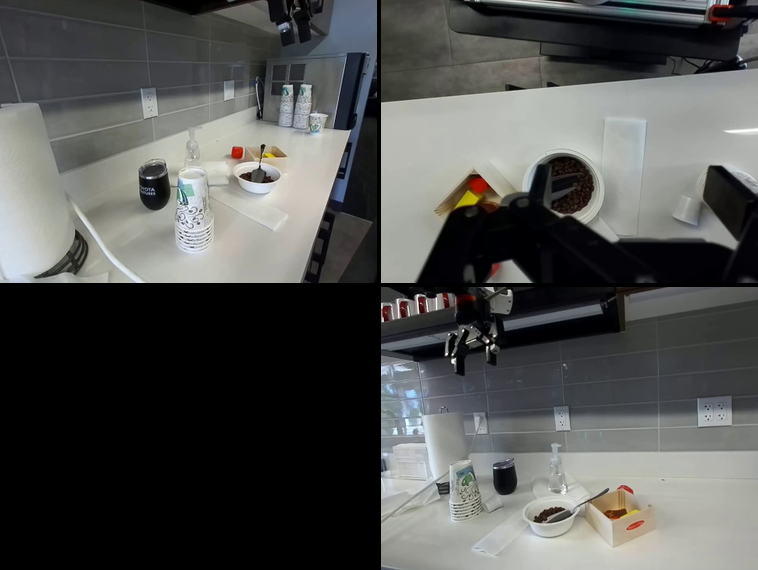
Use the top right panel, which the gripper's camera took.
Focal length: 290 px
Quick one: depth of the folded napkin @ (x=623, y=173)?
The folded napkin @ (x=623, y=173) sits 57.6 centimeters from the camera.

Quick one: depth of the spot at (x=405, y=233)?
The spot at (x=405, y=233) sits 66.6 centimeters from the camera.

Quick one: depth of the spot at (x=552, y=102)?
The spot at (x=552, y=102) sits 58.8 centimeters from the camera.

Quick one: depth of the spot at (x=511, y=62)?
The spot at (x=511, y=62) sits 147.1 centimeters from the camera.

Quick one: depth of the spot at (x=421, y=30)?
The spot at (x=421, y=30) sits 153.8 centimeters from the camera.

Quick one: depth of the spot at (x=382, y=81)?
The spot at (x=382, y=81) sits 158.3 centimeters from the camera.

